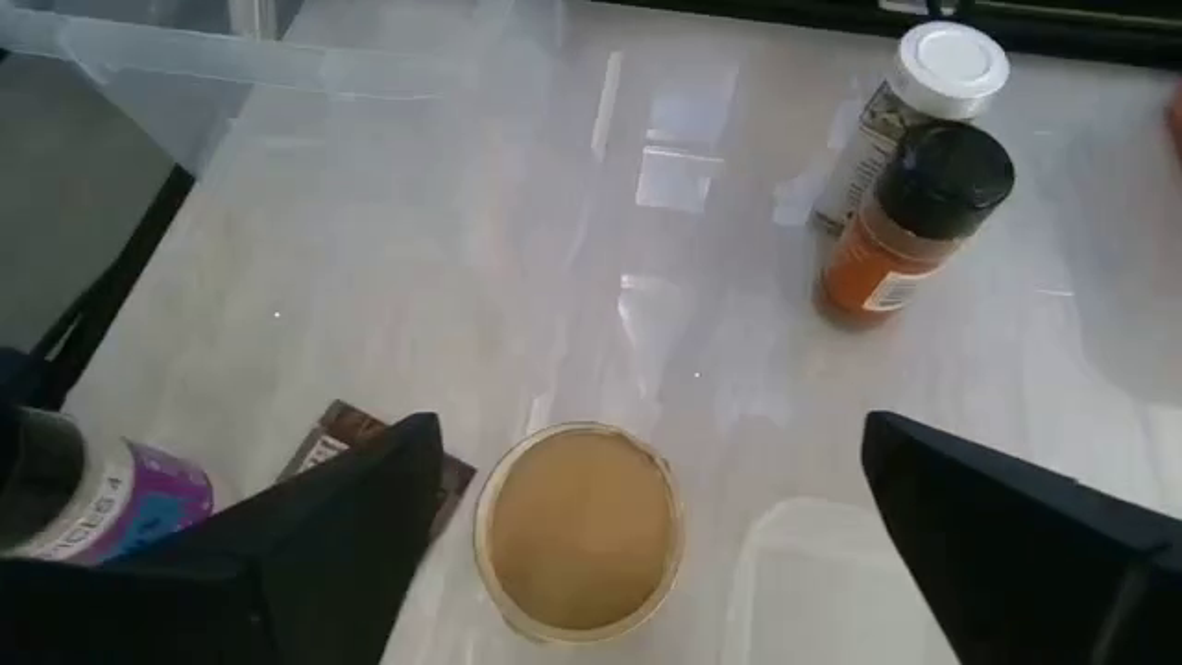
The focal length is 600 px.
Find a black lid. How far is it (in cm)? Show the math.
Location: (946, 181)
Opposite edges: (917, 233), (976, 128)
Size in the image = √((976 − 917)² + (233 − 128)²) = 120 px
Actual size ≈ 4.5 cm
Depth = focal length × actual size ÷ size in the image = 600 × 4.5 ÷ 120 = 22.5 cm
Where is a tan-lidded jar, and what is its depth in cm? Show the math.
Location: (580, 532)
Opposite edges: (475, 533), (682, 533)
Size in the image = 682 − 475 = 207 px
Actual size ≈ 5.7 cm
Depth = focal length × actual size ÷ size in the image = 600 × 5.7 ÷ 207 = 16.5 cm
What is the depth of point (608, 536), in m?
0.167
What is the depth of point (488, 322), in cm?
31.6
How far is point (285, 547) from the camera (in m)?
0.063
